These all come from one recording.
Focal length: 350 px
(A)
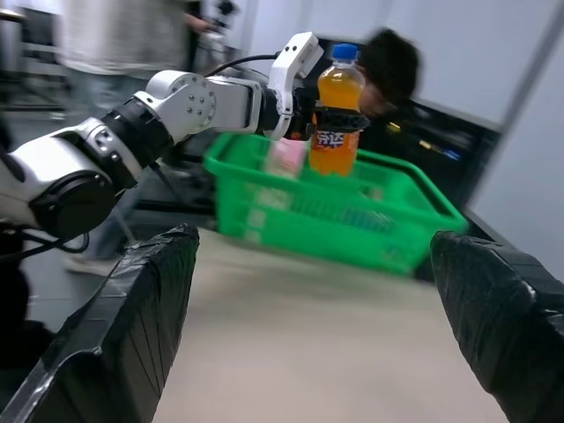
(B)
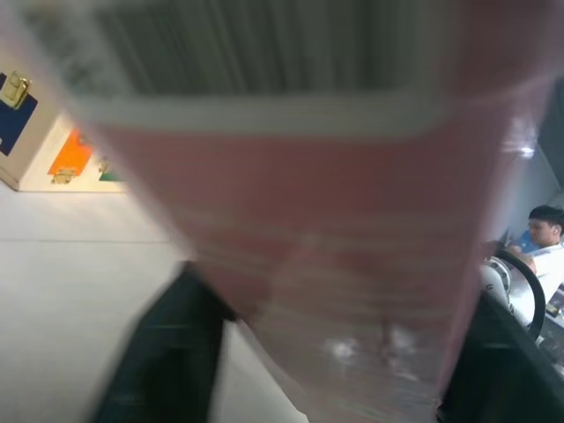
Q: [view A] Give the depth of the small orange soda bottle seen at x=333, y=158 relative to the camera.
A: 46.8 cm
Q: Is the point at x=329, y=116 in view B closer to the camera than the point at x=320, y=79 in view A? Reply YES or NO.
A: YES
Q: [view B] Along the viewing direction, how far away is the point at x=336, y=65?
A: 4.4 cm
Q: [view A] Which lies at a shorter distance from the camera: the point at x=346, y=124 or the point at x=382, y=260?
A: The point at x=346, y=124
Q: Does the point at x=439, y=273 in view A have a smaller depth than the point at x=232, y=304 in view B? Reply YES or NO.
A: NO
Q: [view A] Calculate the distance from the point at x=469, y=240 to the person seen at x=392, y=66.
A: 90.5 cm
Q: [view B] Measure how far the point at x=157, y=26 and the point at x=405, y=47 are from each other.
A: 3.0 cm
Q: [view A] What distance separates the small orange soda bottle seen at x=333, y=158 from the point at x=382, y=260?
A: 22.3 cm
